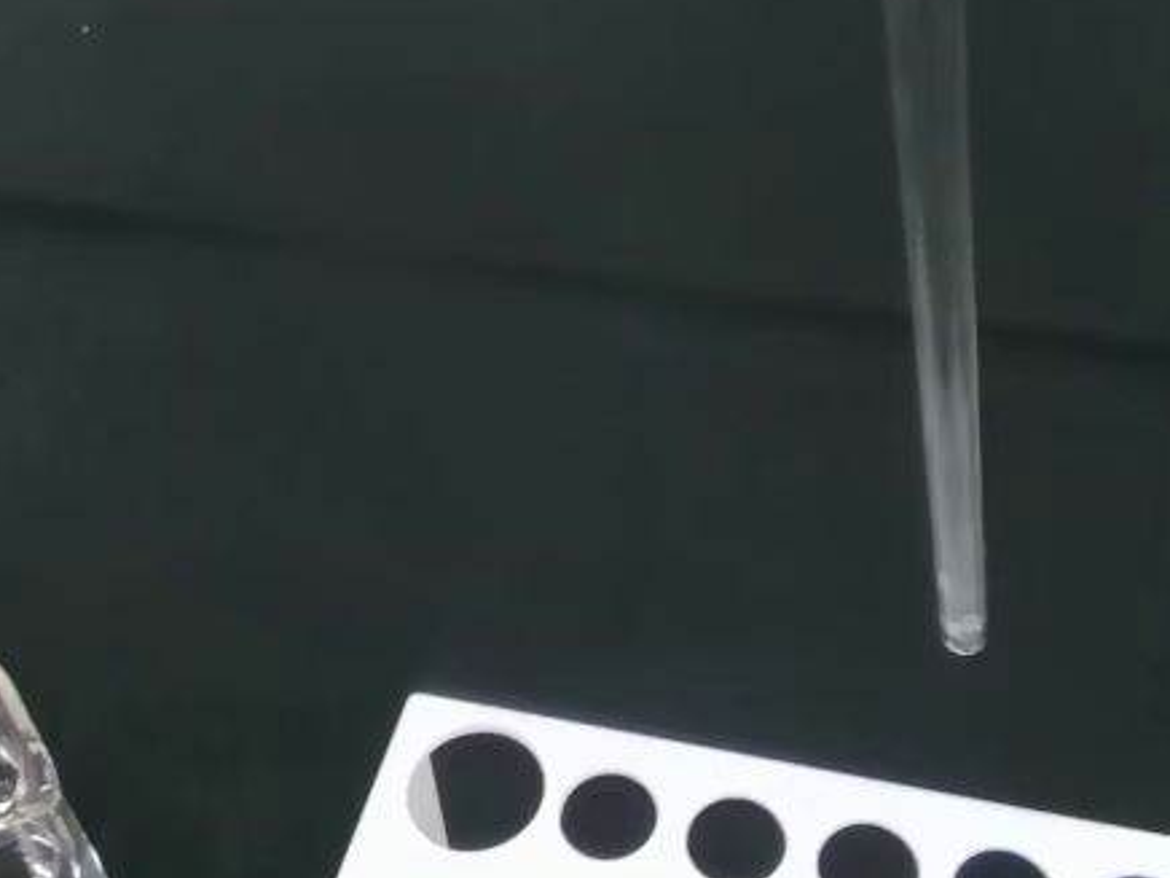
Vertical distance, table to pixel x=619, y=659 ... 0.0 centimetres
